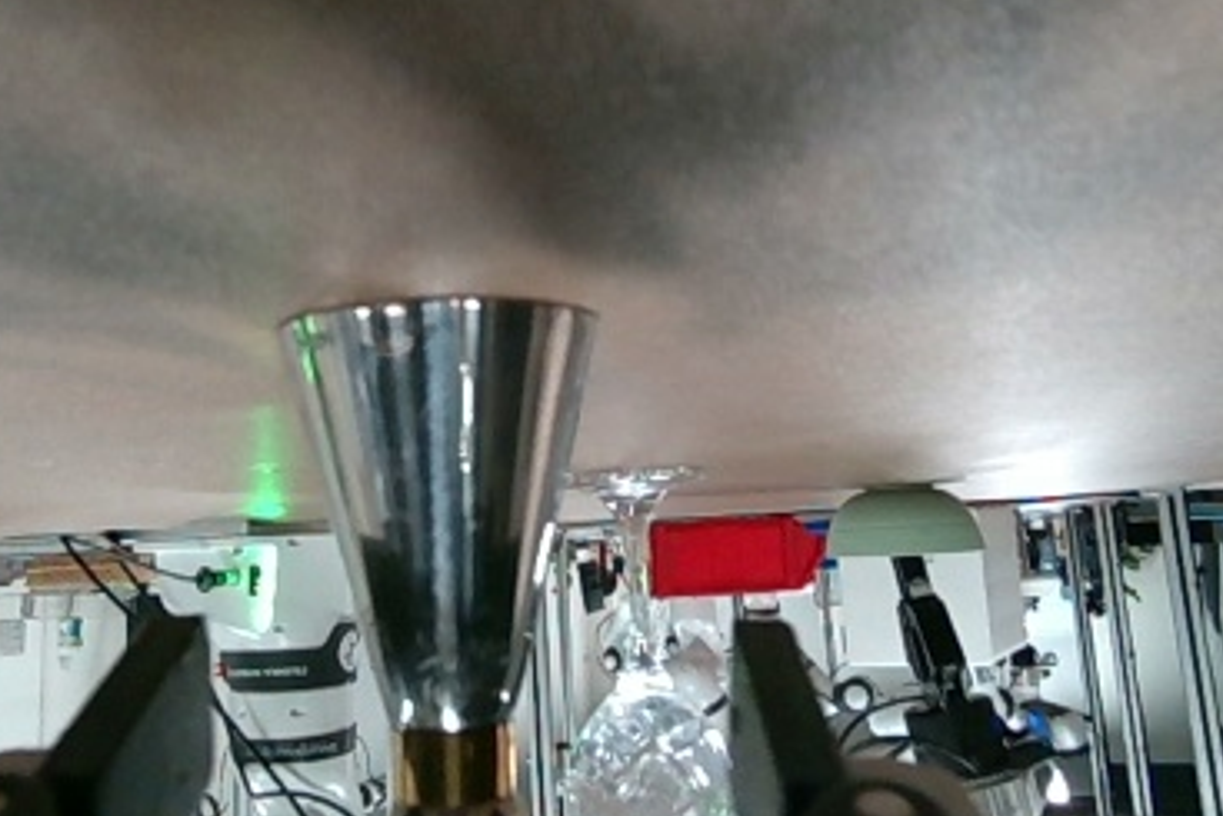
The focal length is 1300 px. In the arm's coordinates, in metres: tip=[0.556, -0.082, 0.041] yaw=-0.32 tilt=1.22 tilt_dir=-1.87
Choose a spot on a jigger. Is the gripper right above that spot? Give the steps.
Jigger: at (431, 474)
Where the gripper would land: (447, 376)
Offset right in the picture: about -0.001 m
Offset up in the picture: about 0.023 m, after correcting for the viewing angle (in raw pixels, the point is below the landing spot)
Picture right, in the arm's axes = (cos(yaw), sin(yaw)) = (cos(-0.32), sin(-0.32)) = (0.949, -0.315)
Picture up, in the arm's axes = (-sin(yaw), cos(yaw)) = (0.315, 0.949)
Move = offset right * picture right + offset up * picture up = -0.001 * (0.949, -0.315) + 0.023 * (0.315, 0.949) = (0.006, 0.022) m
Target = tip + move = (0.556, -0.082) + (0.006, 0.022) = (0.562, -0.060) m
Length of the move = sqrt(0.006^2 + 0.022^2) = 0.023 m
Lined up (within 0.02 m)? 0.023 >= 0.02, so no
